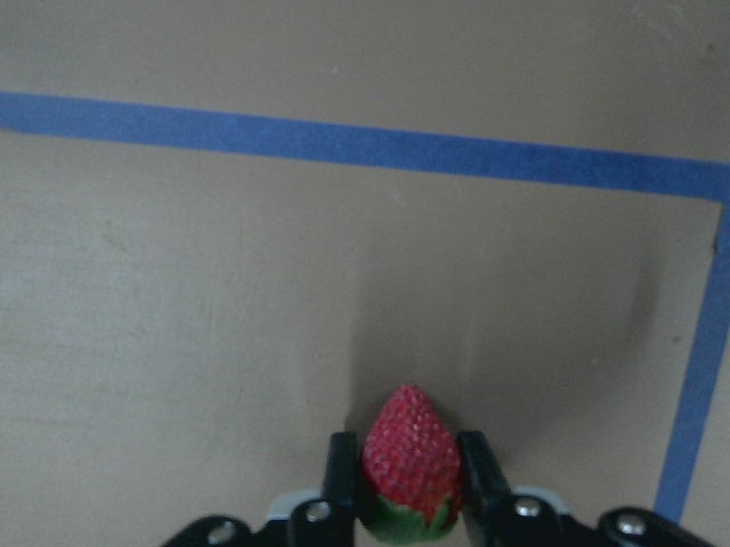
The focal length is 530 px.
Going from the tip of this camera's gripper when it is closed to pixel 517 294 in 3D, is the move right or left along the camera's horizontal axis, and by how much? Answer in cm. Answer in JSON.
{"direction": "right", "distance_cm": 3.1}

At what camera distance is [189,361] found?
0.497ft

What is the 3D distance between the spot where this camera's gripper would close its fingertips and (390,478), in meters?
0.030

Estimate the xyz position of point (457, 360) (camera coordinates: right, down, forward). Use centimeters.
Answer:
(2.7, 2.5, 15.4)

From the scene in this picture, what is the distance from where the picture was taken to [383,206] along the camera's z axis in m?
0.144

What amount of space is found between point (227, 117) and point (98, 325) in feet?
0.224

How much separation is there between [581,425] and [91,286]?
0.484ft

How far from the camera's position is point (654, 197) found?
0.479 ft

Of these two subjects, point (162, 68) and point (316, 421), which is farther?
point (316, 421)

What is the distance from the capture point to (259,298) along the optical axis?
14.8 cm

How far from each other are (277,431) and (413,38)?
11.6 centimetres

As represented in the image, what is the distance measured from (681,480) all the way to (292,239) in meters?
0.141

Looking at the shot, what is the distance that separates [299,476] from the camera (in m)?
0.160

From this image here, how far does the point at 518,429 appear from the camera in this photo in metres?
0.159

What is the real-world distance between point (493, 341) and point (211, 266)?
83mm

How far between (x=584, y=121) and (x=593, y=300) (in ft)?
0.164

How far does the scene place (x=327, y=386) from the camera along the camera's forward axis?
15.4 cm

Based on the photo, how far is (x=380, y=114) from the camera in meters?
0.139

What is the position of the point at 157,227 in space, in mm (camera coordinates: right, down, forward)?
(-56, -13, 143)

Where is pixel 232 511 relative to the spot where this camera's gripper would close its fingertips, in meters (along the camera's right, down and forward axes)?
(-0.053, 0.014, 0.001)

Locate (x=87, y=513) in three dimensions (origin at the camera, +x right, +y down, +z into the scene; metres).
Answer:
(-0.085, 0.072, 0.160)

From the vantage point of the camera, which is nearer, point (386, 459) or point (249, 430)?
point (386, 459)

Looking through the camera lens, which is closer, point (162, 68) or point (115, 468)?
point (162, 68)

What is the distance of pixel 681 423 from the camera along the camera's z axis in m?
0.161
